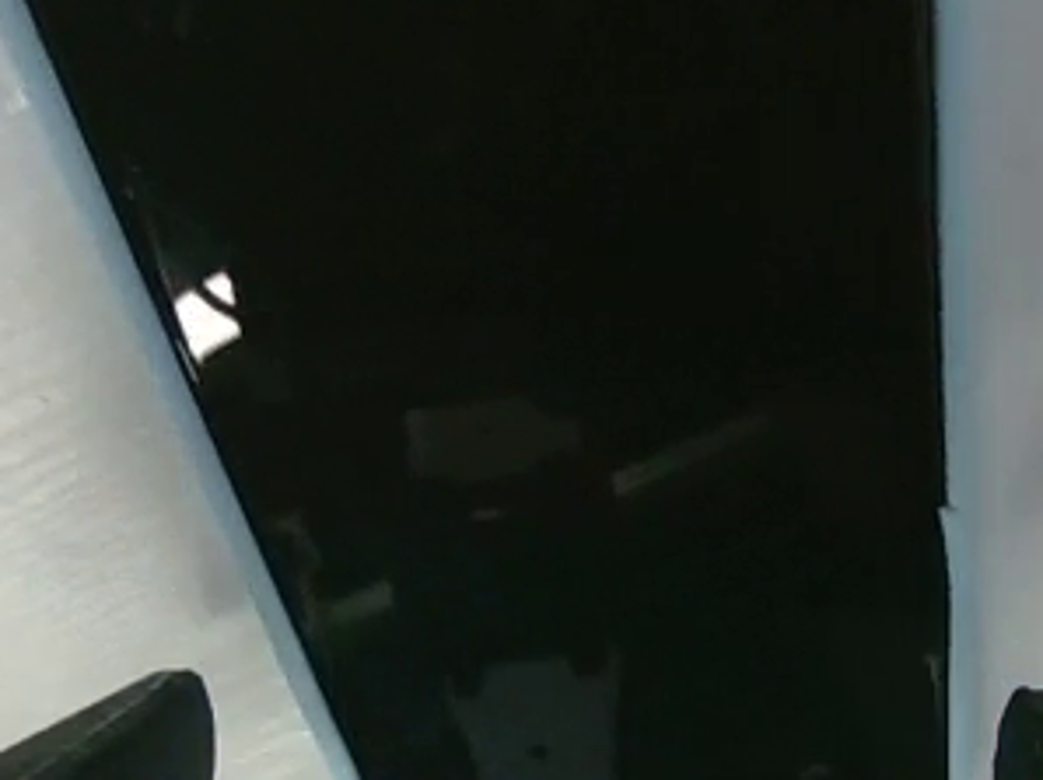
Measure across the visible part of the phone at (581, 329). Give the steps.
Physical size ≈ 7.0 cm
Opposite edges: (198, 408), (935, 257)
Size in the image = √((935 - 198)² + (408 - 257)²) = 752 px
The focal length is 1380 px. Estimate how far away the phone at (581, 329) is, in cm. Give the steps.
Distance = focal length × physical size / size in the image = 1380 × 7.0 / 752 = 12.8 cm
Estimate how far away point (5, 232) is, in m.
0.123
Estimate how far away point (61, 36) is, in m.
0.105
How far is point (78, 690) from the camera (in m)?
0.158
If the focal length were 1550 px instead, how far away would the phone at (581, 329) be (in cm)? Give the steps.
Distance = focal length × physical size / size in the image = 1550 × 7.0 / 752 = 14.4 cm
